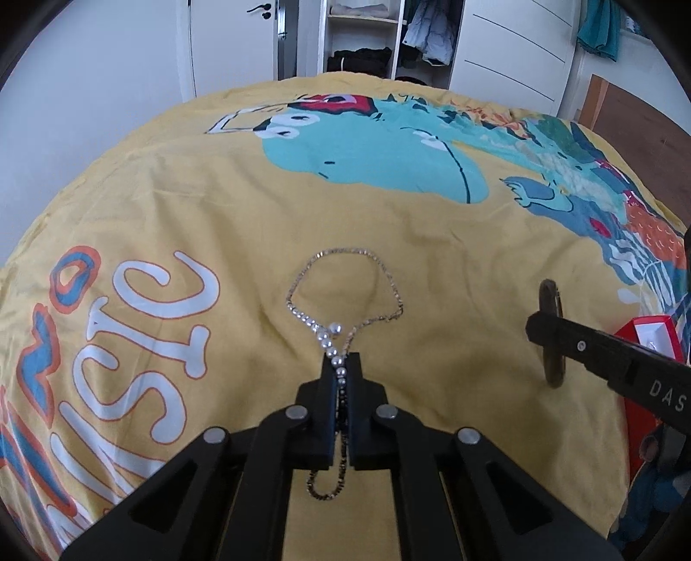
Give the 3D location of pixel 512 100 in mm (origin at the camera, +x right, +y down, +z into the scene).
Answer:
(931, -1039, 936)

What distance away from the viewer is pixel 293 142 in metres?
0.328

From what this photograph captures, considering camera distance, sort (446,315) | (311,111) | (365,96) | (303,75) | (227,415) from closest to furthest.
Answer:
(227,415), (446,315), (311,111), (365,96), (303,75)

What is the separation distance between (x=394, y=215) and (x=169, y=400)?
0.232m

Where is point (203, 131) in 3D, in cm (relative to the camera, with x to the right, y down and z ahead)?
(-25.8, -29.7, 37.8)

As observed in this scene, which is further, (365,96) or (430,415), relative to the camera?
(365,96)

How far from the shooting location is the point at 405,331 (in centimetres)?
17.0

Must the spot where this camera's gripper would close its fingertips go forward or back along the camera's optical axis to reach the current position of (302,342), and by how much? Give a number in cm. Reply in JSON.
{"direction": "forward", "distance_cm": 2.9}

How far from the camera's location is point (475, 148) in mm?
385

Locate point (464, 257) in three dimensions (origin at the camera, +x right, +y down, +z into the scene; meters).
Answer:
(0.106, -0.029, 0.212)

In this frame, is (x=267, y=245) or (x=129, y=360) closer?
(x=129, y=360)

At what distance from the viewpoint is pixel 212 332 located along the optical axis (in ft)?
0.509

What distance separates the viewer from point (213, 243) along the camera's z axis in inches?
7.84

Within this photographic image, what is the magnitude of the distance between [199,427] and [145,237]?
0.598ft

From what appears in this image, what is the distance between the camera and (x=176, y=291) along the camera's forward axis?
0.169 m

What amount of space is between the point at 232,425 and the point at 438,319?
0.148 m

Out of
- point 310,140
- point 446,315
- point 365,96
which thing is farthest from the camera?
point 365,96

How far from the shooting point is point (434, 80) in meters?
1.199

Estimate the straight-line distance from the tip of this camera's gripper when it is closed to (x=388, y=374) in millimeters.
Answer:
39

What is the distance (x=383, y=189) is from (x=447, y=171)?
122mm

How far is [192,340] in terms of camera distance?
15.0 centimetres

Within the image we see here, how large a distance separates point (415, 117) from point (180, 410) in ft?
1.956

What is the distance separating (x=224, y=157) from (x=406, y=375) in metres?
0.330

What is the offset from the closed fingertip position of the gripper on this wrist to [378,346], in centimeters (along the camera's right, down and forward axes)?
(2.3, 0.0, 3.2)

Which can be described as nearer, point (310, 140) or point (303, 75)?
point (310, 140)

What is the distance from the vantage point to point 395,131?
0.390m

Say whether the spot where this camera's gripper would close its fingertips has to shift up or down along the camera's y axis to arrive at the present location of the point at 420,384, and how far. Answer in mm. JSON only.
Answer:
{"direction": "down", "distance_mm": 22}
